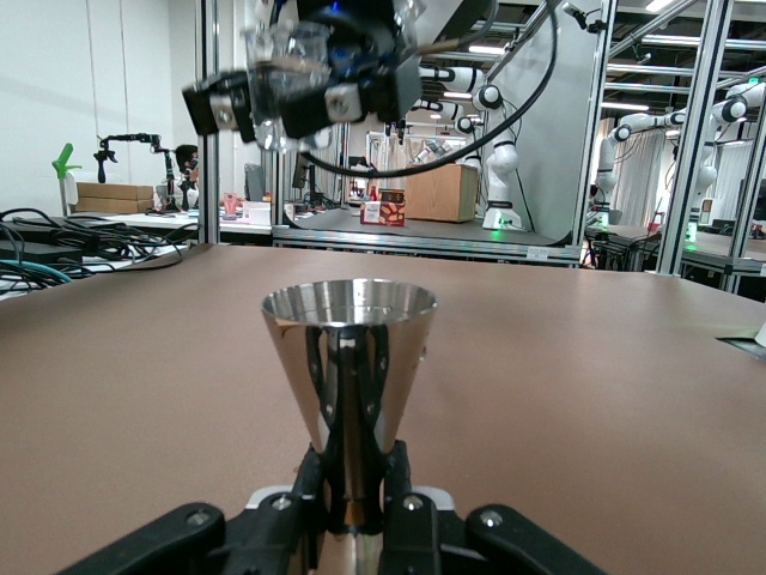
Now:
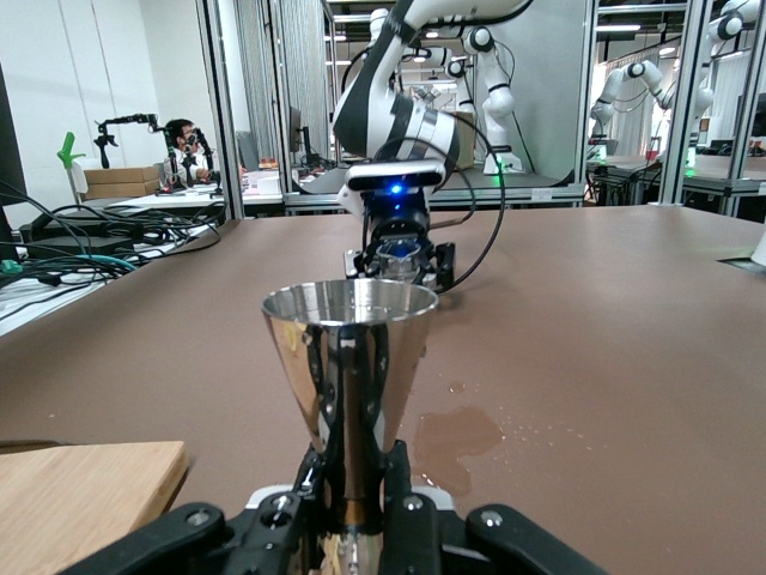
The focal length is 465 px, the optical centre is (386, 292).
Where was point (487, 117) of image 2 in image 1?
[490, 172]
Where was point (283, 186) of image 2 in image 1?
[273, 218]
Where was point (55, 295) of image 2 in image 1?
out of view
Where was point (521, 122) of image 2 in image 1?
[524, 181]
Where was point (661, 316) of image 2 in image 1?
[645, 398]
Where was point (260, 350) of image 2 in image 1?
[145, 390]
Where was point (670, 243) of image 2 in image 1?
[664, 314]
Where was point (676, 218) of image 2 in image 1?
[673, 289]
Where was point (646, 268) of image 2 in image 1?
[635, 339]
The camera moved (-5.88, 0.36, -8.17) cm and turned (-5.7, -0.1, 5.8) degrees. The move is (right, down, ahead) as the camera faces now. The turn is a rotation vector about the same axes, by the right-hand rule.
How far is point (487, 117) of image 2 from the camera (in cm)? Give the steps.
In image 1: (490, 172)
Lens distortion: small
Without the rotation = (490, 172) rotated by (5.7, 0.1, -5.8) degrees = (479, 111)
Parallax in x = 479 - 487 = -8 px, too small to triangulate
Depth by eye ≈ 242.6 cm
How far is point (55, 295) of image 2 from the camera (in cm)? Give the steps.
In image 1: out of view, so can't triangulate
Depth by eye ≈ 66.6 cm
